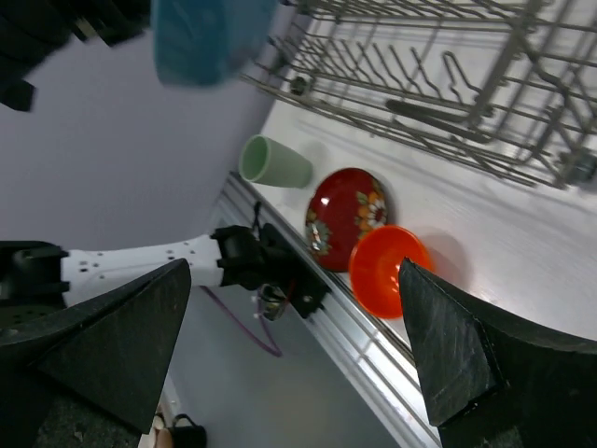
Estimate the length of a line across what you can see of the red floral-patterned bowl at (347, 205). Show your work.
Physical span: about 15.9 cm
Edge pixels: (311, 254), (374, 177)
Span in pixels = sqrt((374 - 311)^2 + (254 - 177)^2) = 99 px
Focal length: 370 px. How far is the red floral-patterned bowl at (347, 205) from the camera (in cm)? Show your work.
Depth = focal length * physical span / span in pixels = 370 * 15.9 / 99 = 59.4 cm
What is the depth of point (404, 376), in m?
0.462
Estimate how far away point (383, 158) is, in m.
0.537
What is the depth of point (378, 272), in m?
0.478
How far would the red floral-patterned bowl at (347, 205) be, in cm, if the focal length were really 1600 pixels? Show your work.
Depth = focal length * physical span / span in pixels = 1600 * 15.9 / 99 = 257.0 cm
